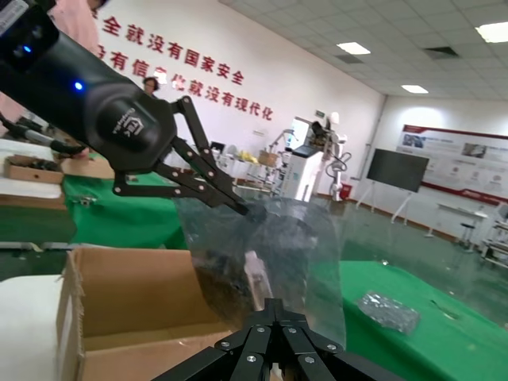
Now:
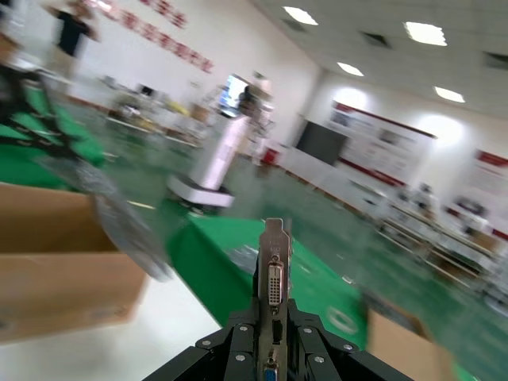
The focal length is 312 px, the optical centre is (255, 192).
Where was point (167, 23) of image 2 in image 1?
[228, 82]
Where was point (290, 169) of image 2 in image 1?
[366, 202]
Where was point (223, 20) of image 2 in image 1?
[278, 69]
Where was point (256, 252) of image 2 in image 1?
[384, 298]
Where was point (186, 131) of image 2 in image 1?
[258, 178]
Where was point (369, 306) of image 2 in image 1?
out of view
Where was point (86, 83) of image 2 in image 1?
hidden
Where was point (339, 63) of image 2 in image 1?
[402, 86]
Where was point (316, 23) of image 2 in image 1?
[370, 52]
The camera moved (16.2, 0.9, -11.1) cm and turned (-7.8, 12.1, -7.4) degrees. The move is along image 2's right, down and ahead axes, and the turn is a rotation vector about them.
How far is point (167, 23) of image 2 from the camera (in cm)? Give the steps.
Match in image 1: (228, 82)
Lens distortion: small
With the camera's turn undone = (228, 82) rotated by (7.8, -12.1, 7.4) degrees = (175, 19)
Shift in x = 175 − 167 = 8 px, too small to triangulate
Depth ≈ 544.3 cm
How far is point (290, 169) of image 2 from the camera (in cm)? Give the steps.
Match in image 1: (366, 202)
Lens distortion: small
With the camera's turn undone = (366, 202) rotated by (7.8, -12.1, 7.4) degrees = (297, 169)
Shift in x = 297 − 290 = 7 px, too small to triangulate
Depth ≈ 768.3 cm
